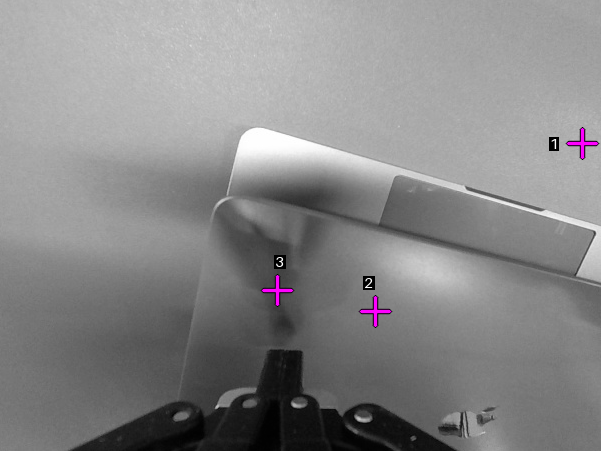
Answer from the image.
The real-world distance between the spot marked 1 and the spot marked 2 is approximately 6.1 inches.
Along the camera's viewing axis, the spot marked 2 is 8.2 inches out.
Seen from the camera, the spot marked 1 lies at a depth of 8.7 inches.
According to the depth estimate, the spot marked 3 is 7.8 inches from the camera.
